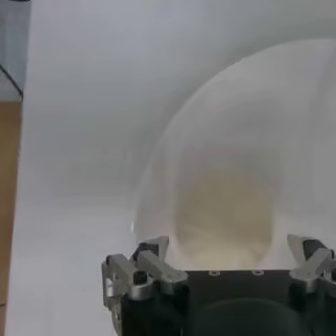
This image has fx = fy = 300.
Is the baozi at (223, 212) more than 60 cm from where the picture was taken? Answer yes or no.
No

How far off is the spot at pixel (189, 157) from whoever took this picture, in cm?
24.0 cm

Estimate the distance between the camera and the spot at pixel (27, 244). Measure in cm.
25.8 cm

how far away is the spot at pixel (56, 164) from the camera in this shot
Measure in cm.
25.3 cm

